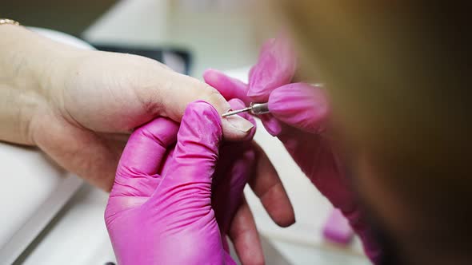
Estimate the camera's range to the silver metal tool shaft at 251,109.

11.3 inches

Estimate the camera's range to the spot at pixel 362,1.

7.7 inches

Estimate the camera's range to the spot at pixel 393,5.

7.6 inches

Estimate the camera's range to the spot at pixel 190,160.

10.5 inches

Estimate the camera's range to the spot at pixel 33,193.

12.3 inches

